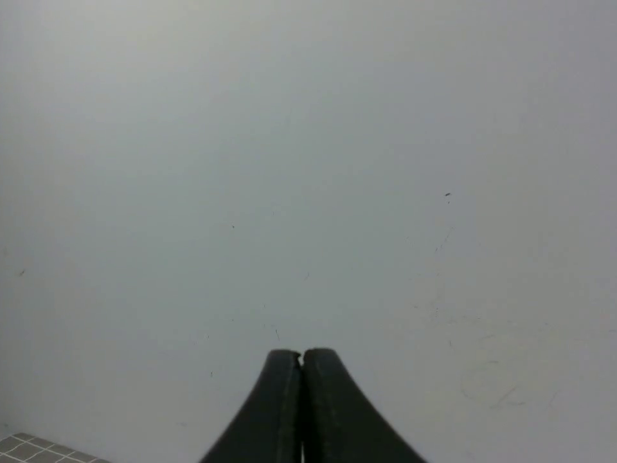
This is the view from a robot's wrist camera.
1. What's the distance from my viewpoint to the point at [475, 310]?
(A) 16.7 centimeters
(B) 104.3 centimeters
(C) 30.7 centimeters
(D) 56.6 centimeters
D
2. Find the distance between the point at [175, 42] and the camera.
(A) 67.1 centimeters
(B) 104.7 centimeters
A
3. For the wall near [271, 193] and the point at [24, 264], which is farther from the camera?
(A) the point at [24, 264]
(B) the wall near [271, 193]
A
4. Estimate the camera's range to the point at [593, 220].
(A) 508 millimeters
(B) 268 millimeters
A
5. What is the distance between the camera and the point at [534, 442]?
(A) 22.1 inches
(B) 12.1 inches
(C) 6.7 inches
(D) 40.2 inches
A
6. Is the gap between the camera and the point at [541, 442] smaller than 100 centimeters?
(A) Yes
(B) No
A
